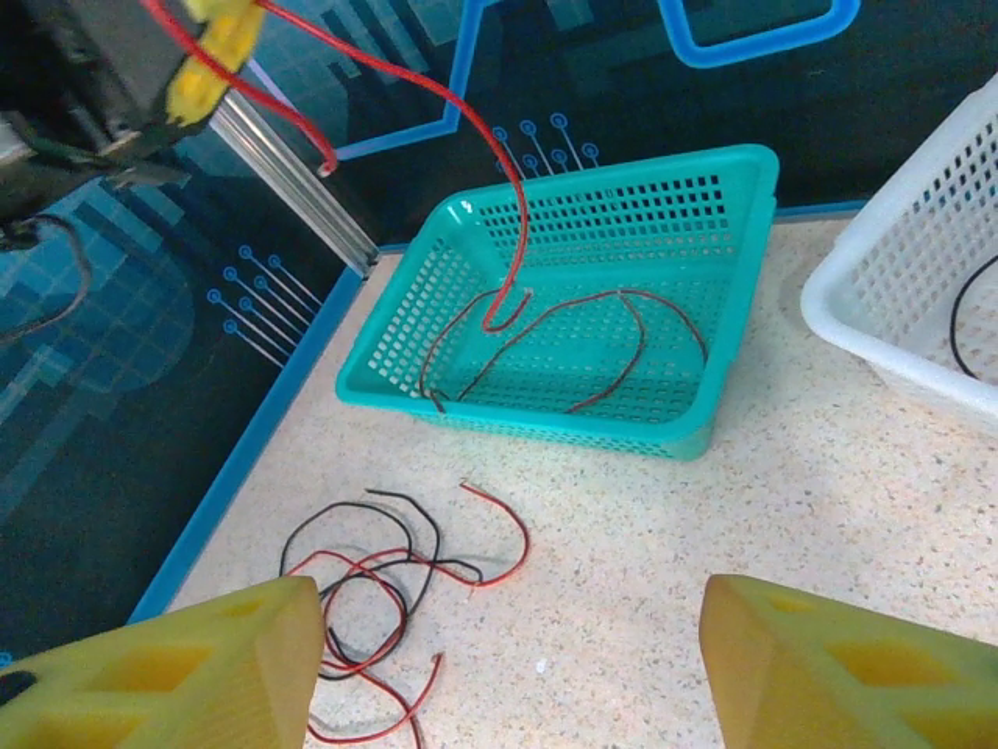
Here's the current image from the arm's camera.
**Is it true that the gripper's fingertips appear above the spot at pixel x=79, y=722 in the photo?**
Yes.

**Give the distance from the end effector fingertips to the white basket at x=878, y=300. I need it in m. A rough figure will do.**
About 0.39m.

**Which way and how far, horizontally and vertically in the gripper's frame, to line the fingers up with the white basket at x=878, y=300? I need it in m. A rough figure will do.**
0.24m to the right, 0.05m down.

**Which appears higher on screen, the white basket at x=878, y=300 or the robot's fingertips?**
The white basket at x=878, y=300.

